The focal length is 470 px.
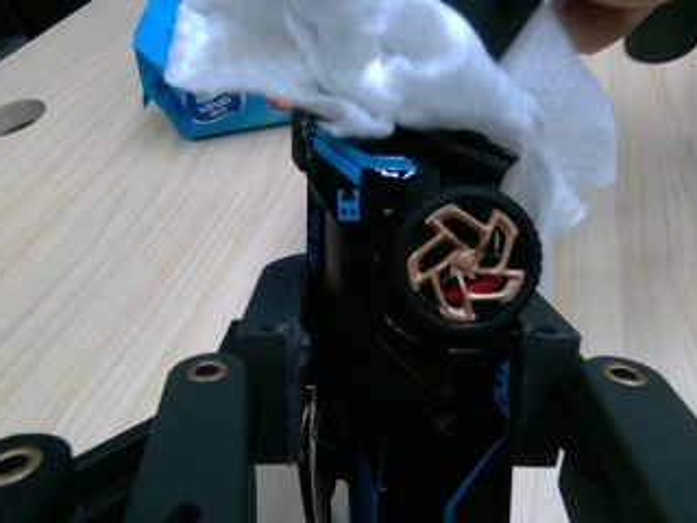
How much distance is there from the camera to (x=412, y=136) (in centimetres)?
7.9

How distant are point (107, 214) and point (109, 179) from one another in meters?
0.033

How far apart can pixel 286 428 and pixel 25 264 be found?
23.7 centimetres

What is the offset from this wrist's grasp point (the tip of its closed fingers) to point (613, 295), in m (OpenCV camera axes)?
(0.106, 0.008, 0.094)

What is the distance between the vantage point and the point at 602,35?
0.148 metres

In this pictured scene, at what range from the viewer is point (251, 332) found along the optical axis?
0.071 metres

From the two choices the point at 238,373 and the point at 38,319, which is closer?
the point at 238,373

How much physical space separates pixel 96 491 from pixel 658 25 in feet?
0.656

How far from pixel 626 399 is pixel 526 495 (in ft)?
0.381

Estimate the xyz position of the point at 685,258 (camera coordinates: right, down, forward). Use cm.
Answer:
(15.4, -0.2, 21.6)

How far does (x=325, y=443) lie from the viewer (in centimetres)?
8.5

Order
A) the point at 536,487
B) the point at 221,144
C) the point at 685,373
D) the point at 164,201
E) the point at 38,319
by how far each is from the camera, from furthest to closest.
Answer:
1. the point at 221,144
2. the point at 164,201
3. the point at 38,319
4. the point at 685,373
5. the point at 536,487

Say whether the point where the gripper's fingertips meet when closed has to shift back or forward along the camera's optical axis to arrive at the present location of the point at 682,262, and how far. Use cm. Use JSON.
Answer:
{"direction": "forward", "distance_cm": 10.1}

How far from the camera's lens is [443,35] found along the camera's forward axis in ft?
0.274

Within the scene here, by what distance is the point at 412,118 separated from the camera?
7.7 centimetres

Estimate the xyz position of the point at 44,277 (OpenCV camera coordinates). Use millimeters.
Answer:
(-156, 8, 239)

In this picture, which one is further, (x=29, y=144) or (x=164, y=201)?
(x=29, y=144)

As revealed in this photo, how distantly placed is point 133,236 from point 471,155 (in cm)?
22.2

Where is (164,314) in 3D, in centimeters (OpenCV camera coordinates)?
(-8.6, 2.5, 21.8)

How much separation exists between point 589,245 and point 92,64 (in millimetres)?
403

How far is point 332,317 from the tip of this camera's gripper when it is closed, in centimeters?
3.4

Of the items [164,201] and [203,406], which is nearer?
[203,406]

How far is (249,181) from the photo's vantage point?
0.275 metres

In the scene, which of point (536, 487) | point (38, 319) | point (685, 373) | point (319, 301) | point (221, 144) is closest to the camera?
point (319, 301)

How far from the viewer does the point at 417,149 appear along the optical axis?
78 mm

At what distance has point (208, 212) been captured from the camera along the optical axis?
0.855ft

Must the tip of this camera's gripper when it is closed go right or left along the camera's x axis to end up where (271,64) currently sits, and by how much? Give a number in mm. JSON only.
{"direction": "left", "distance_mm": 23}
